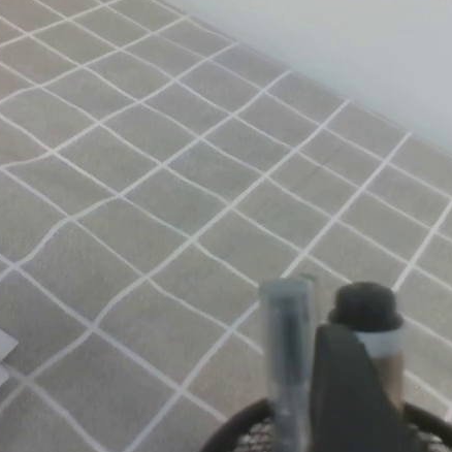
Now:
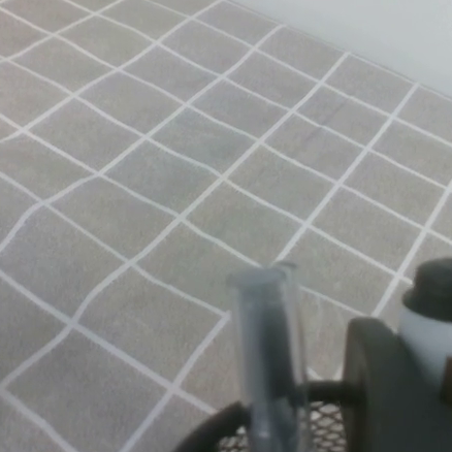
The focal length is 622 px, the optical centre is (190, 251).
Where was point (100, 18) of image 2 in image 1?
[124, 53]
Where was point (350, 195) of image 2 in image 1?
[344, 229]
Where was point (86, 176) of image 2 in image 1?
[108, 197]
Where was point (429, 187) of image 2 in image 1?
[416, 227]
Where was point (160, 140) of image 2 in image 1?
[175, 169]
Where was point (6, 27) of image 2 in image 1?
[39, 56]
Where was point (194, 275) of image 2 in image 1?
[202, 291]
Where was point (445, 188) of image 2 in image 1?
[430, 229]
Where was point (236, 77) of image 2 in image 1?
[246, 116]
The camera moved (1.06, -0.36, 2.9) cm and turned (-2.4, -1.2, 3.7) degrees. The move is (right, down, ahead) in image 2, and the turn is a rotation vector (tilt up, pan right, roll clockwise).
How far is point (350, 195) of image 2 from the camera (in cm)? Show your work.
In image 1: (344, 229)
Lens distortion: small
Without the rotation = (344, 229) rotated by (2.4, 1.2, -3.7) degrees = (356, 192)
Disparity in x = 356 - 350 = 6 px, too small to triangulate
Depth by eye ≈ 30.8 cm
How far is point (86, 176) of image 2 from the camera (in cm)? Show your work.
In image 1: (108, 197)
Lens distortion: small
Without the rotation = (108, 197) rotated by (2.4, 1.2, -3.7) degrees = (117, 176)
Disparity in x = 117 - 86 = 31 px
Pixels from centre = 117 - 190 = -73 px
Depth = (focal length · move right - pixels from centre · move ahead) / disparity = (622 · 1.06 - (-73) · 2.9) / 31 = (659.32 - (-211.7)) / 31 = 871.02 / 31 = 28.1 cm
